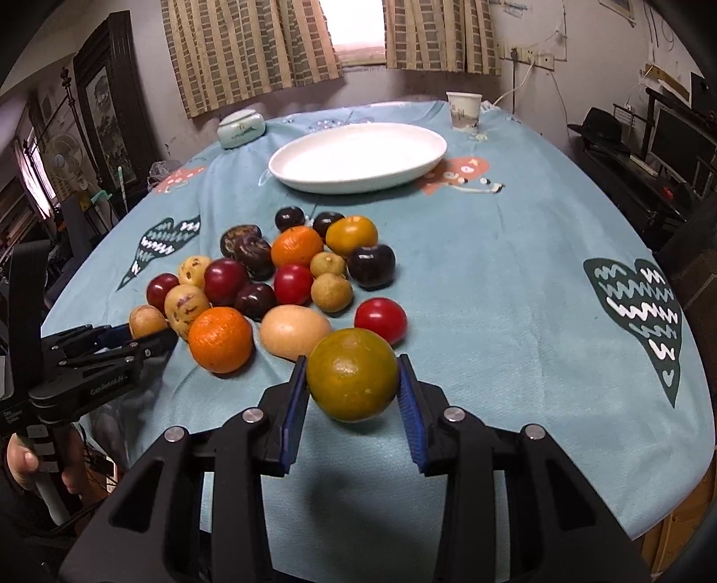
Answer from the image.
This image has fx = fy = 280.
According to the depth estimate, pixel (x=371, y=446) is 12.4 centimetres from the camera.
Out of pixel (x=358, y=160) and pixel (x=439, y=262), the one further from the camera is pixel (x=358, y=160).
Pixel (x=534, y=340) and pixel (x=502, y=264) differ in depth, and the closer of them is pixel (x=534, y=340).
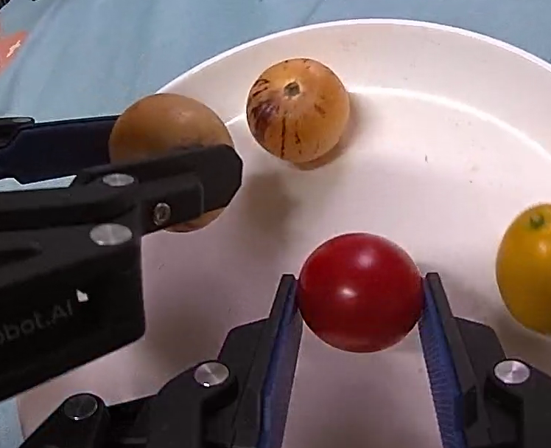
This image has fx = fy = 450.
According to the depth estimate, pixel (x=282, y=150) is 17.2 centimetres from the camera.
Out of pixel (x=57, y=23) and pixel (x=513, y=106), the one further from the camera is pixel (x=57, y=23).
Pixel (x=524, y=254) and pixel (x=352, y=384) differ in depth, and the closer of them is pixel (x=524, y=254).
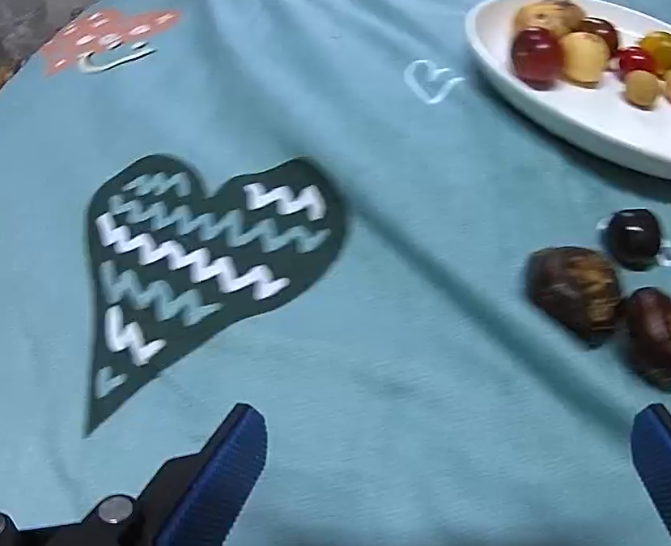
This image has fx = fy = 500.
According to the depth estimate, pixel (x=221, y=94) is 31.8 centimetres from the camera.
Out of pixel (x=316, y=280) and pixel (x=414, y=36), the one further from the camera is pixel (x=414, y=36).
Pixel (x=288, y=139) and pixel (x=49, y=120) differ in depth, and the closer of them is pixel (x=288, y=139).
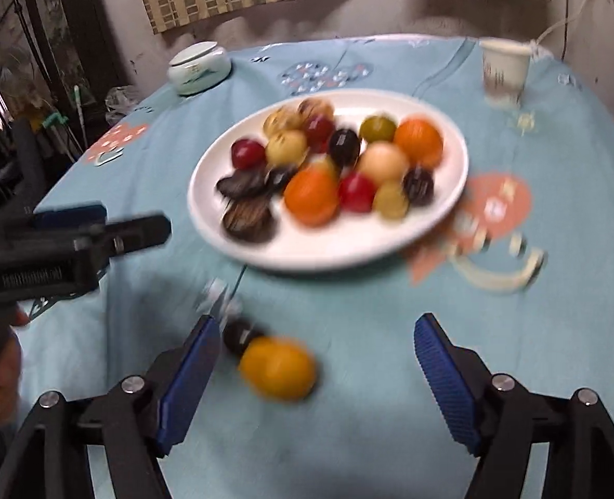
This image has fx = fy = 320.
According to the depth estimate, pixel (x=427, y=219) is 20.3 centimetres from the camera.
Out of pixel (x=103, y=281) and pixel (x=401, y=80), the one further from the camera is pixel (x=401, y=80).
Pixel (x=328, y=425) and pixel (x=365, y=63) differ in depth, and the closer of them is pixel (x=328, y=425).
